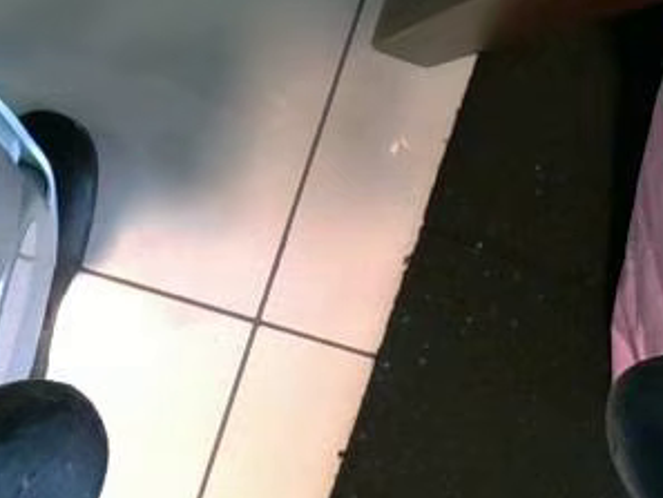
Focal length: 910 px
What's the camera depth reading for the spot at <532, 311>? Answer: 60.4 cm
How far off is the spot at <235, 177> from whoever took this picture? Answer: 57.6 cm
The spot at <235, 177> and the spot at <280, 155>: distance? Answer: 3.2 cm
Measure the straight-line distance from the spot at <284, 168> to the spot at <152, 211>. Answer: 8.9 cm
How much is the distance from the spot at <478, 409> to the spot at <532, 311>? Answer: 7.5 cm
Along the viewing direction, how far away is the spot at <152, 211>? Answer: 57.3 cm
